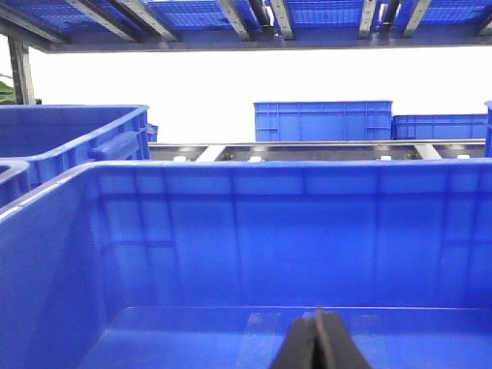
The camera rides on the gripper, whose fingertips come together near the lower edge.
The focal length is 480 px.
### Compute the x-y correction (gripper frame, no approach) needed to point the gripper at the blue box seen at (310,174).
You'd move 0.2 cm left and 4.5 cm down.

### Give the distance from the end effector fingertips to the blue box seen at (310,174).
The gap is 34.0 cm.

